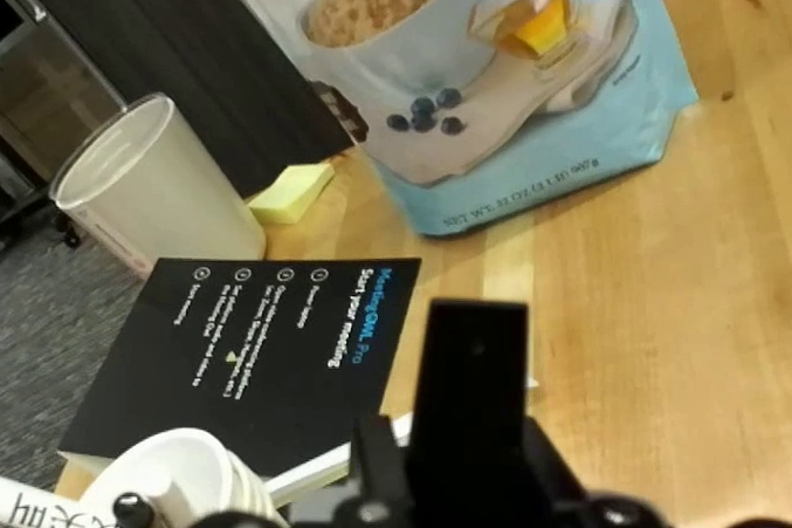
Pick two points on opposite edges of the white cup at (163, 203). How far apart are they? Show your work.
Physical size ≈ 9.0 cm
Edge pixels: (105, 245), (216, 166)
Size in the image = √((216 − 105)² + (245 − 166)²) = 136 px
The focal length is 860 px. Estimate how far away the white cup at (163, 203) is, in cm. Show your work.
Distance = focal length × physical size / size in the image = 860 × 9.0 / 136 = 56.9 cm
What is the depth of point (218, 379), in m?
0.474
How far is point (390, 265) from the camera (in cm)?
49.6
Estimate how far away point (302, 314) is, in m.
0.490
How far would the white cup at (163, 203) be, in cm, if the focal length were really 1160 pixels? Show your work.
Distance = focal length × physical size / size in the image = 1160 × 9.0 / 136 = 76.8 cm
